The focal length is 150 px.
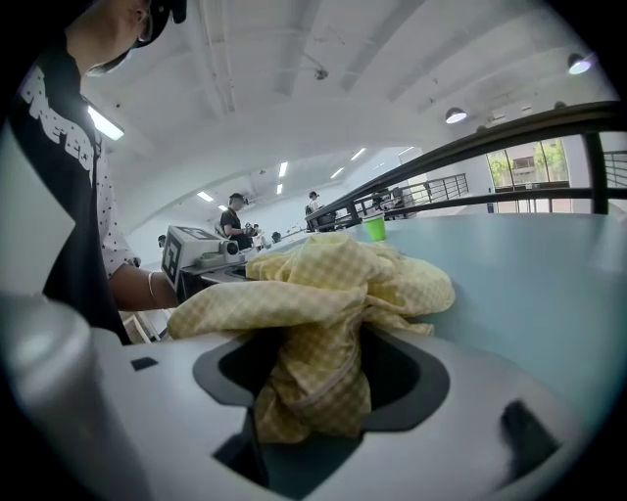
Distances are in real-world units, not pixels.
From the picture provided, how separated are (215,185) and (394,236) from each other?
2968 millimetres

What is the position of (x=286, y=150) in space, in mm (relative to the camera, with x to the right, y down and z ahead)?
(-580, -1887, 2442)

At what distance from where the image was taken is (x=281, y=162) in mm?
2453

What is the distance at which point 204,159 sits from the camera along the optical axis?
1973 millimetres

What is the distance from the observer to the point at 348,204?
4.227 feet

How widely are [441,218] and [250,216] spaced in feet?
19.892

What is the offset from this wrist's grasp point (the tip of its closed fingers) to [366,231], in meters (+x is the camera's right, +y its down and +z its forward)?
(0.266, -0.149, 0.635)

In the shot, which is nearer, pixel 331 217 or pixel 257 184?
pixel 331 217

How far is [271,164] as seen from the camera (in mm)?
2407

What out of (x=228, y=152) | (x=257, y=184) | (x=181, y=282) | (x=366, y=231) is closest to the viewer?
(x=181, y=282)

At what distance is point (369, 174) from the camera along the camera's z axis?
5.477 m

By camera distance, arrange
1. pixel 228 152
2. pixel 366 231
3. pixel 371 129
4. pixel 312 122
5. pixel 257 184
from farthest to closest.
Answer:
pixel 257 184
pixel 371 129
pixel 312 122
pixel 228 152
pixel 366 231

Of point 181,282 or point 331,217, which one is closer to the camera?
point 181,282

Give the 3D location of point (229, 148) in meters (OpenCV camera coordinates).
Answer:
(-1.562, -1.819, 2.093)

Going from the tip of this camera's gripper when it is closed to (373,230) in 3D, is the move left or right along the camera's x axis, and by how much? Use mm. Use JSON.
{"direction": "right", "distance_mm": 193}

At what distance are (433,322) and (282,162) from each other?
2981 mm

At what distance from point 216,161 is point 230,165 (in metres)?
0.288

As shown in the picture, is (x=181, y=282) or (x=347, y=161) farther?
(x=347, y=161)

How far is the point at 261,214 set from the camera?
558.2cm

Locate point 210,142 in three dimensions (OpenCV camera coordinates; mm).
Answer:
(-1925, -1937, 1945)

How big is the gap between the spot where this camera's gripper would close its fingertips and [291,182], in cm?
581.8

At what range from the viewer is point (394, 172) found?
2.293ft

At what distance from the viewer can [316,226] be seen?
2.813 meters

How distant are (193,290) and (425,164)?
2.759 ft

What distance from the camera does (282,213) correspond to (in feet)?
18.810

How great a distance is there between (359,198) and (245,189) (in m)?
5.398
